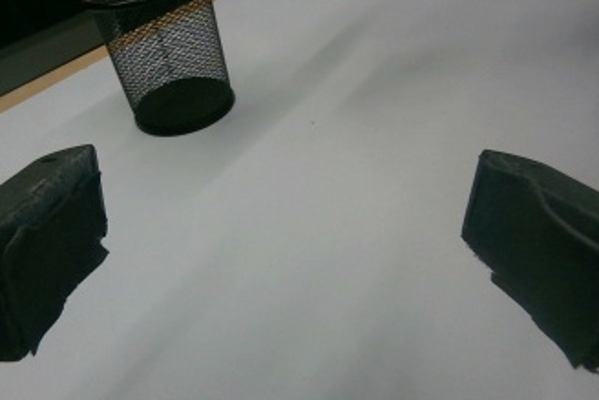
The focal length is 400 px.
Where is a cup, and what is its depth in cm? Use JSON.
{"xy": [165, 48], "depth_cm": 26.1}
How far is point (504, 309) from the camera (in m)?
0.156
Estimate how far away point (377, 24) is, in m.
0.403
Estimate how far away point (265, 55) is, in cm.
38.6
